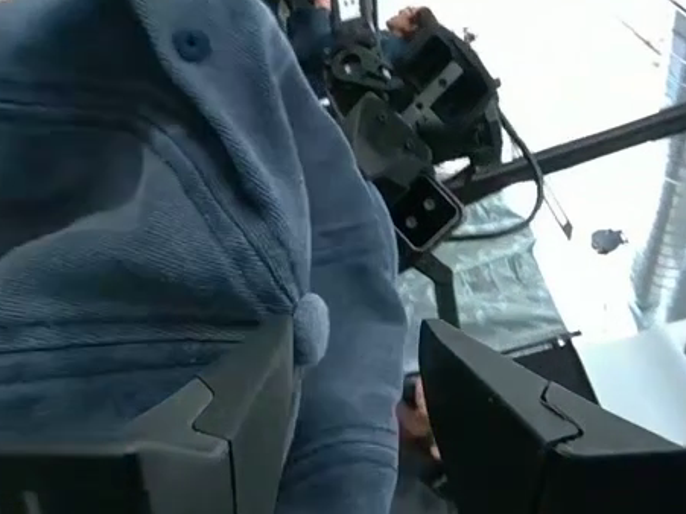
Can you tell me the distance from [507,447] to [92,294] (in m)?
0.096

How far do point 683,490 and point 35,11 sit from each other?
0.509 feet

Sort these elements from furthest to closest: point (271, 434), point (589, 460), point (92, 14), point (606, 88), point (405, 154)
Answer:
point (606, 88) → point (405, 154) → point (92, 14) → point (271, 434) → point (589, 460)

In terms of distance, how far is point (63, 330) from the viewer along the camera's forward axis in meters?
0.114

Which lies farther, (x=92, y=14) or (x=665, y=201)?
(x=665, y=201)

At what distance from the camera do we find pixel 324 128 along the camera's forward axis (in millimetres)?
151

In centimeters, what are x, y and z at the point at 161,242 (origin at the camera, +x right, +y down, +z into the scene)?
(-4.2, -0.3, 11.2)

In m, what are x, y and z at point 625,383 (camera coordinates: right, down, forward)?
(2.011, 0.905, 3.572)

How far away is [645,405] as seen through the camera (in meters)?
3.480

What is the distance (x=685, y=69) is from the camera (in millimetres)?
2769

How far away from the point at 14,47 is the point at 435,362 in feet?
0.412

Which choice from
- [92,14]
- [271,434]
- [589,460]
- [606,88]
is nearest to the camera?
[589,460]

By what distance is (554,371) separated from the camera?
226.4cm

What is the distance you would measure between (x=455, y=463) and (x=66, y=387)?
0.091 meters

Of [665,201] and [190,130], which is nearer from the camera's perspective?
[190,130]

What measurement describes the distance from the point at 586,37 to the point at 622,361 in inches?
89.20

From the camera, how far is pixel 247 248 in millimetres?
116

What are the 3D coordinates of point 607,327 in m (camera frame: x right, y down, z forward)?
(1.992, 0.534, 3.784)

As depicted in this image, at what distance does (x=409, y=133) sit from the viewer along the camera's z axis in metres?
0.313

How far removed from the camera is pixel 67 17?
119mm

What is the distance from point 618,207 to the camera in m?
3.463

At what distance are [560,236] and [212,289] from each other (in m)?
3.826
